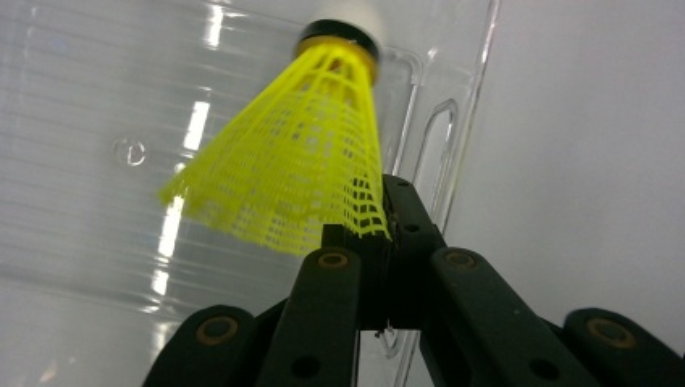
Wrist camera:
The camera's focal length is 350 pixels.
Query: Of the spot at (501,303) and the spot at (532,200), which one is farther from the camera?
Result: I'd go with the spot at (532,200).
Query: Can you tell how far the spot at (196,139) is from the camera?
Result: Close to 0.167 meters.
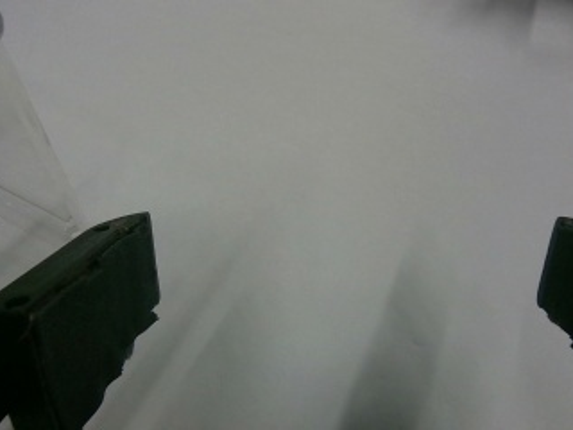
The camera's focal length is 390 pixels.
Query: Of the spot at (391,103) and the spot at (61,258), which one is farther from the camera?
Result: I'd go with the spot at (391,103).
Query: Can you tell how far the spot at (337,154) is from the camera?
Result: Close to 0.177 meters.
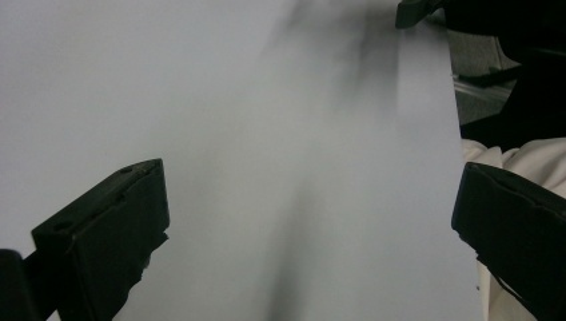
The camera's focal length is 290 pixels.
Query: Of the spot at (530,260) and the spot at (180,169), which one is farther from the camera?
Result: I'd go with the spot at (180,169).
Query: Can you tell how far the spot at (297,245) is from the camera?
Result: Close to 0.185 meters.
